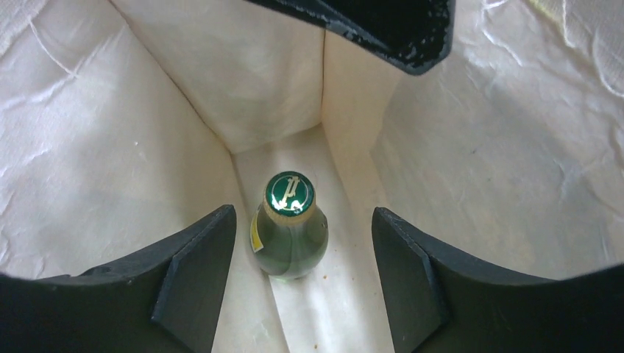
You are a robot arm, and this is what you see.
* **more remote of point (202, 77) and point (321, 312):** Point (321, 312).
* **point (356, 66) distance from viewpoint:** 23 centimetres.
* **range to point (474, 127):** 15 centimetres.
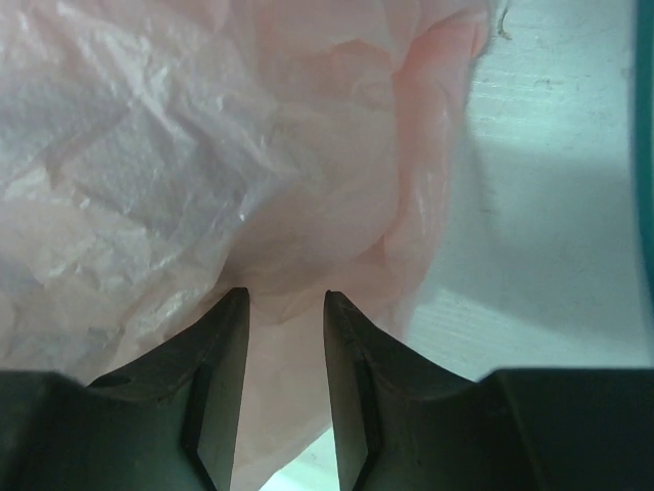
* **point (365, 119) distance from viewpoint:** 14 centimetres.
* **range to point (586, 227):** 13 centimetres.
